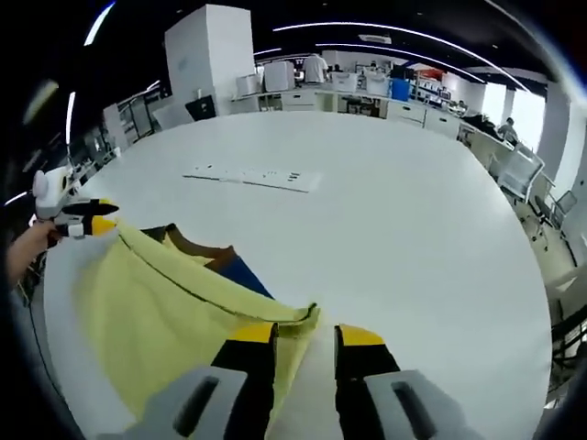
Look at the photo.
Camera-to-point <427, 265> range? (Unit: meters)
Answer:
0.175
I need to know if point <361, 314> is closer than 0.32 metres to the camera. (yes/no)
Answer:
yes
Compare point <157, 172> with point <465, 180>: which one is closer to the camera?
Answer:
point <465, 180>
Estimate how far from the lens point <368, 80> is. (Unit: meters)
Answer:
1.447
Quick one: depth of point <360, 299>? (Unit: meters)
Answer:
0.158
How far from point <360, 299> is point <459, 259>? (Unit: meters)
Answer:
0.142
